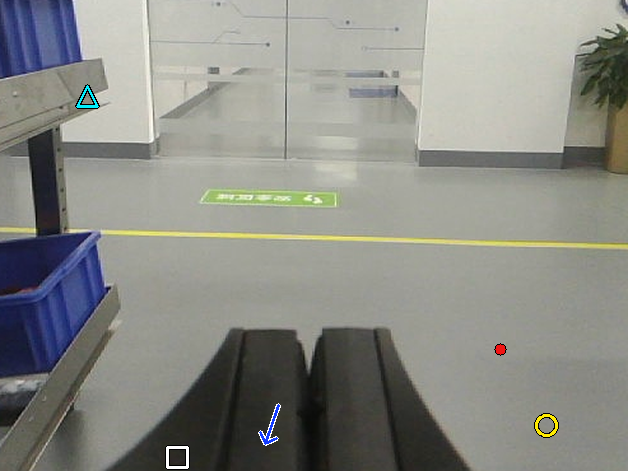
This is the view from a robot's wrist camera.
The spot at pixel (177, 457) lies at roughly 0.1 m from the camera.
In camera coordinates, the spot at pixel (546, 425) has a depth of 1.7 m.
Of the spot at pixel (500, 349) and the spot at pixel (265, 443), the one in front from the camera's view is the spot at pixel (265, 443).
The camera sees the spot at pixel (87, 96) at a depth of 1.3 m.
